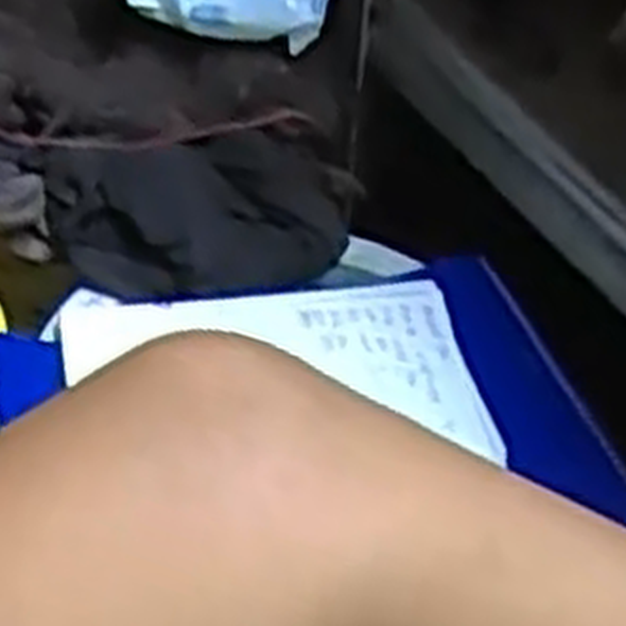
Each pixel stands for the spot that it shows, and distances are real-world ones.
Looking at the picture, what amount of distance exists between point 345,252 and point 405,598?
418 millimetres

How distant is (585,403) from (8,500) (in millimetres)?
448

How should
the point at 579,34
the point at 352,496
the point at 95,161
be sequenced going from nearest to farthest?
the point at 352,496 → the point at 95,161 → the point at 579,34

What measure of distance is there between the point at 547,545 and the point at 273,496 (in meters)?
0.097

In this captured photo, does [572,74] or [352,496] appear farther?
[572,74]

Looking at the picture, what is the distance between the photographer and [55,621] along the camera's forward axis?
0.404 metres

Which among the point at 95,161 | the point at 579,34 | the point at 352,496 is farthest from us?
the point at 579,34

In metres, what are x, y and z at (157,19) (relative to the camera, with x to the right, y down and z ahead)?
(-0.085, -0.161, 0.800)

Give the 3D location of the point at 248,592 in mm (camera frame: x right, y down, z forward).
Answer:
(-19, 81, 420)

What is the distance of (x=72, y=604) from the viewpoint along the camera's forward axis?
40.6 cm

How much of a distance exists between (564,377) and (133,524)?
43.6 cm

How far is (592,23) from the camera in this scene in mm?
851

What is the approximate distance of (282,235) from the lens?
2.680ft

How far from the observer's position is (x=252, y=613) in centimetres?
42.0

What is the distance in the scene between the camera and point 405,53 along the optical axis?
879mm

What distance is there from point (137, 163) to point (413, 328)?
0.173 meters

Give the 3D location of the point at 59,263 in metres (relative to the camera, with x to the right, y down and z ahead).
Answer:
(-0.140, -0.027, 0.795)

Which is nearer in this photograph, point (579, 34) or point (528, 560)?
point (528, 560)

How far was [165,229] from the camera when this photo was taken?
757 millimetres

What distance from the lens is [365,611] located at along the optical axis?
434 millimetres

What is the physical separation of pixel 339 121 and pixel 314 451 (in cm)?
44.3

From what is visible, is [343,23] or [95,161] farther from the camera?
[343,23]

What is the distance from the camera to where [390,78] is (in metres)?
0.892
